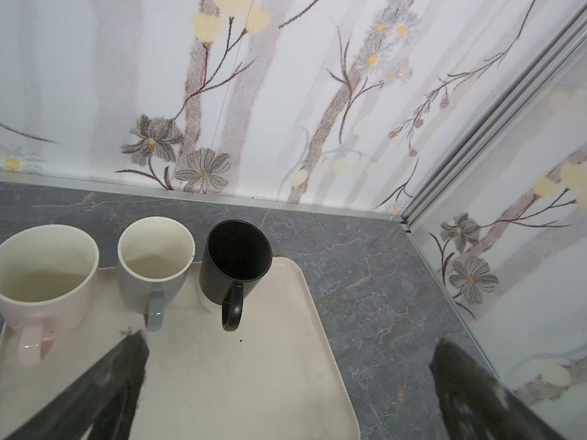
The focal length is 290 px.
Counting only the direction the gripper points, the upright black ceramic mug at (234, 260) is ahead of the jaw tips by 0.258 m.
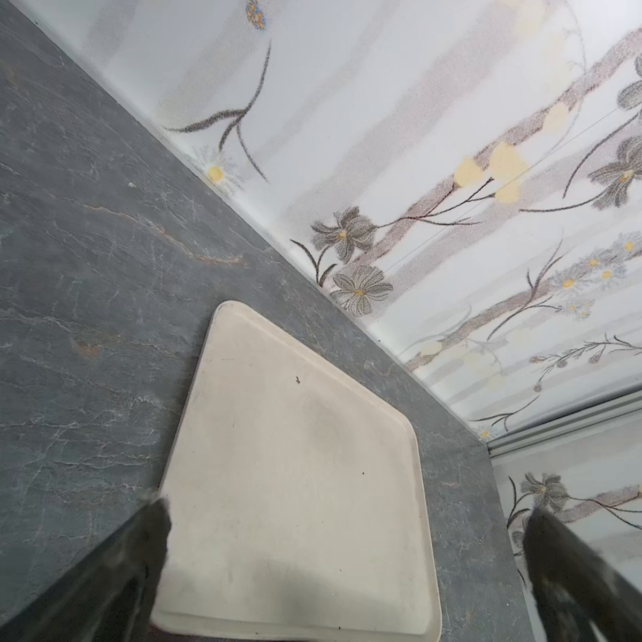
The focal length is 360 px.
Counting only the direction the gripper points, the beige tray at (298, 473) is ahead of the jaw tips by 0.195 m.
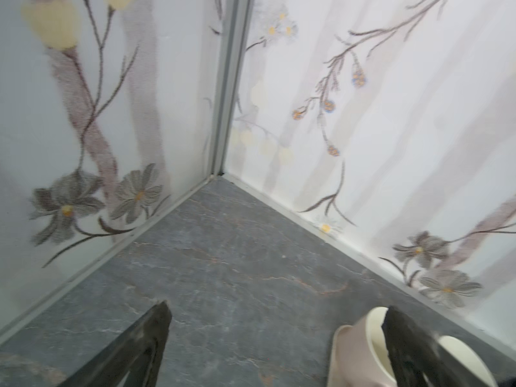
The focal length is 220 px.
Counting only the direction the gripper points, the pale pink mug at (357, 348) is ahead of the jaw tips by 0.095 m.
